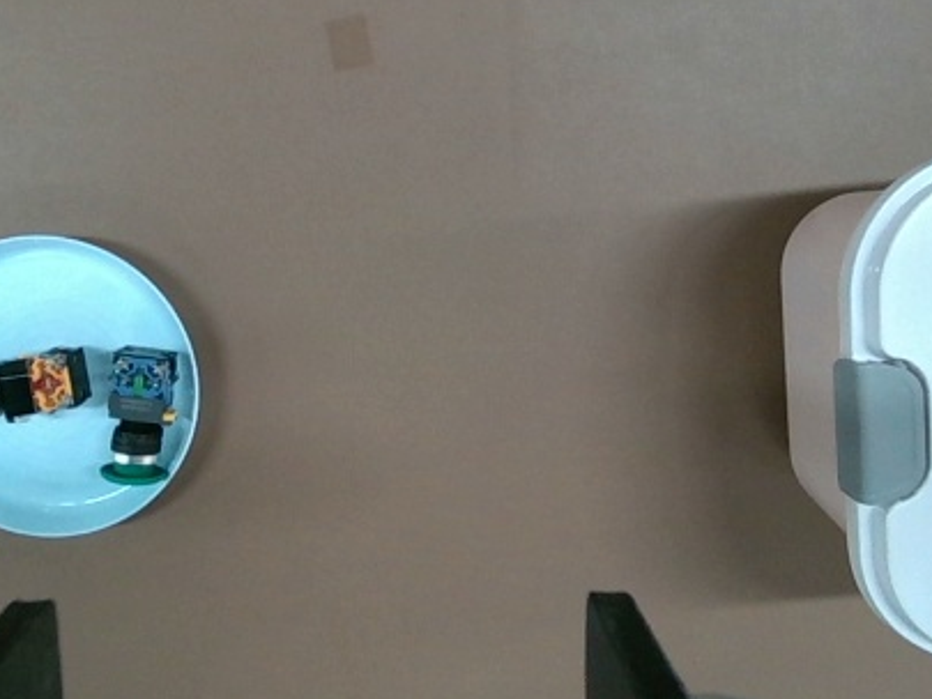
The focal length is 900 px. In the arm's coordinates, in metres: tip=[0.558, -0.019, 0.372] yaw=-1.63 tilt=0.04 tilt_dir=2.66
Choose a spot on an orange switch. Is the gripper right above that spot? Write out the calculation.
Orange switch: pixel (26, 387)
Spot straight below the gripper: (379, 300)
Offset right in the picture ≈ -0.207 m
Offset up in the picture ≈ -0.043 m
Picture right, in the arm's axes = (cos(yaw), sin(yaw)) = (cos(-1.63), sin(-1.63)) = (-0.059, -0.998)
Picture up, in the arm's axes = (-sin(yaw), cos(yaw)) = (0.998, -0.059)
Move = offset right × picture right + offset up × picture up = -0.207 × (-0.059, -0.998) + (-0.043) × (0.998, -0.059) = (-0.031, 0.209) m
Target = tip + move = (0.558, -0.019) + (-0.031, 0.209) = (0.527, 0.190) m
Distance to move = √((-0.031)² + 0.209²) = 0.211 m
Lined up (within 0.02 m)? 0.211 ≥ 0.02, so no
